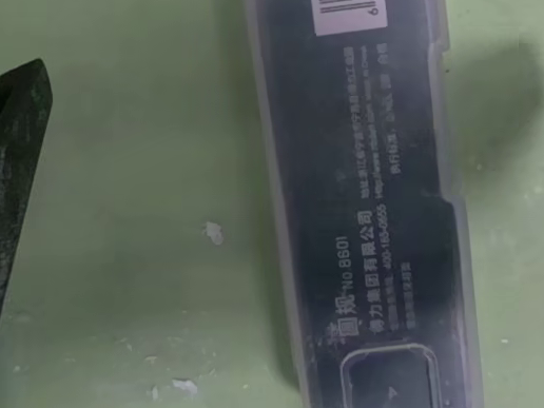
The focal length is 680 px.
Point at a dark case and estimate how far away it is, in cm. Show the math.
Location: (348, 112)
Opposite edges: (261, 119), (443, 99)
Apparent size = √((443 − 261)² + (119 − 99)²) = 183 px
True size ≈ 3.4 cm
Distance = focal length × true size / apparent size = 680 × 3.4 / 183 = 12.6 cm
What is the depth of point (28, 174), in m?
0.113
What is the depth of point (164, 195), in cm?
14.3
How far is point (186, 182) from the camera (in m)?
0.143
